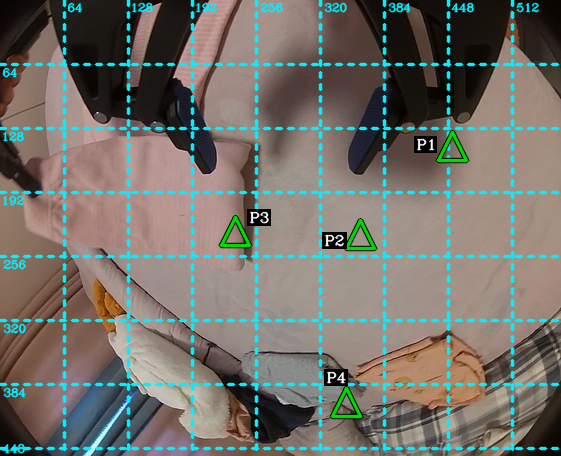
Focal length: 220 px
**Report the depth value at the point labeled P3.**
201 millimetres

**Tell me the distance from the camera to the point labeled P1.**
105 millimetres

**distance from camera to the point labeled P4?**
305 millimetres

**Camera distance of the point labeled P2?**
173 millimetres

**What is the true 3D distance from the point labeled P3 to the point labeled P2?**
114 millimetres

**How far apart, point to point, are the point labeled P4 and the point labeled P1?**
453 millimetres

